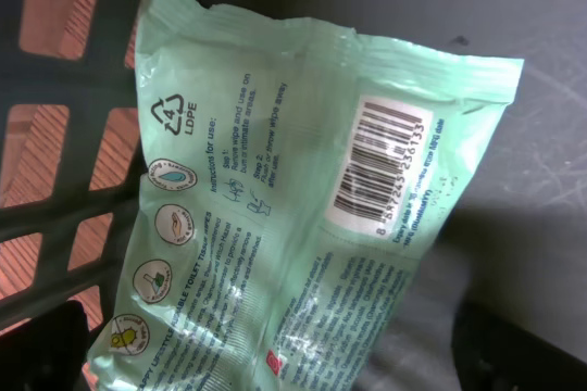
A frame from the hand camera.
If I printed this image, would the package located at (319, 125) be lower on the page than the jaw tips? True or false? false
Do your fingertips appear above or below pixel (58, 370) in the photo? above
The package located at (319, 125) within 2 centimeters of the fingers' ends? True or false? false
